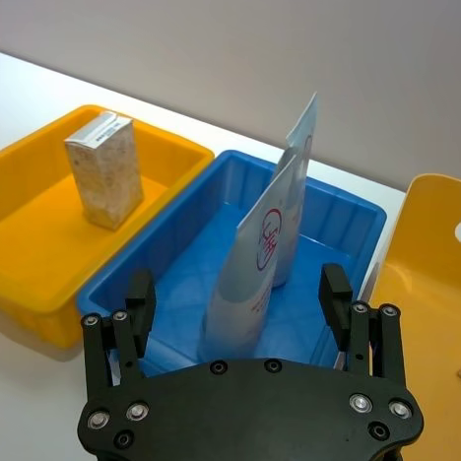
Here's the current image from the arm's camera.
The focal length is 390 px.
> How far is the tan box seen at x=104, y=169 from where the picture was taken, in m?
Around 0.351 meters.
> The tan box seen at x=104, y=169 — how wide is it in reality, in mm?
Around 66 millimeters.
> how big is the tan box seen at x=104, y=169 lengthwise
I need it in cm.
Around 10.9 centimeters.
